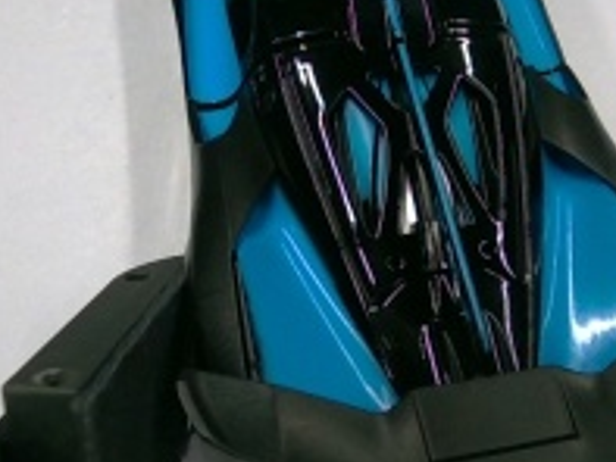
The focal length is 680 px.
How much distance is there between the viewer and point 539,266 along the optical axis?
0.285 feet

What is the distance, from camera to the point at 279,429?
0.063 meters

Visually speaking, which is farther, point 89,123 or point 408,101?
point 89,123

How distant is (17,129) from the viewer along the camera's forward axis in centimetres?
13.2

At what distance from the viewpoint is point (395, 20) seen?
0.087 metres

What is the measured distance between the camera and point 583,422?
68 mm

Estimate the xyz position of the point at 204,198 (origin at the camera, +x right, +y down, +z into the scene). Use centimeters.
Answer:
(-1.2, -0.4, 8.5)

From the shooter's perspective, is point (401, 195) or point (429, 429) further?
point (401, 195)

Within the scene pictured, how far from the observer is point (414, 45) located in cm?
8.7

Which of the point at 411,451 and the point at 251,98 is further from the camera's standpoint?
the point at 251,98

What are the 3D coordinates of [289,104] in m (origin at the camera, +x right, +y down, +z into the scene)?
(-0.002, -0.016, 0.085)

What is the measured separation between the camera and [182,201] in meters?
0.124

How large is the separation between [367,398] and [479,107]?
47 mm

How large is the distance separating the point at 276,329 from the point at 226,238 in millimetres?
13

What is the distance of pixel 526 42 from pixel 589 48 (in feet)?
0.183

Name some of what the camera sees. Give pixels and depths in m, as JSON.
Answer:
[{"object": "car", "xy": [401, 154], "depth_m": 0.090}]

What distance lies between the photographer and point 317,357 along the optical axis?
72 millimetres

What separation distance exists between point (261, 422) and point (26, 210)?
0.255 feet
